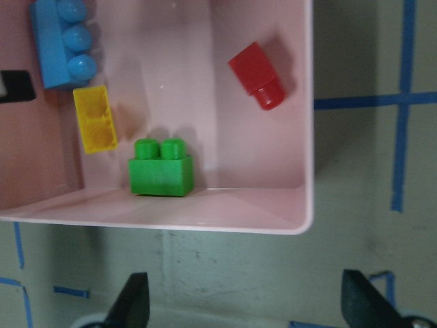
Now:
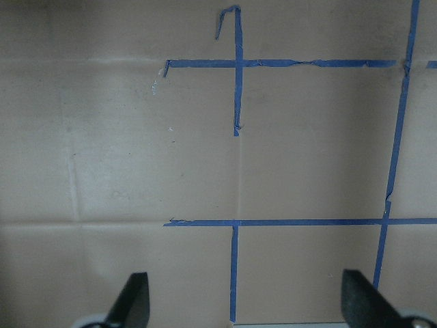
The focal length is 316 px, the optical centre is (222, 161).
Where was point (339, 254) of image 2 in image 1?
out of view
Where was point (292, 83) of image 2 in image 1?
out of view
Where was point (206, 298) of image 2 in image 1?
out of view
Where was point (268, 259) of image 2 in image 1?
out of view
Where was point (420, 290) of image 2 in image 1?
out of view
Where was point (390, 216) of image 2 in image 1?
out of view
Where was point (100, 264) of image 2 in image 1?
out of view
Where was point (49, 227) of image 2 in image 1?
out of view
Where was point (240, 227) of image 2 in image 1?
out of view
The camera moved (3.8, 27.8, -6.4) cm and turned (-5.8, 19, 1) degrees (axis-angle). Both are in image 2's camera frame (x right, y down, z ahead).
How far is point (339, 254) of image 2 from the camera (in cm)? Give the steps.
Same point in image 1: out of view, so can't triangulate
Depth ≈ 51.9 cm
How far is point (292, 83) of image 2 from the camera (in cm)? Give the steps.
Same point in image 1: out of view, so can't triangulate
Depth ≈ 44.9 cm
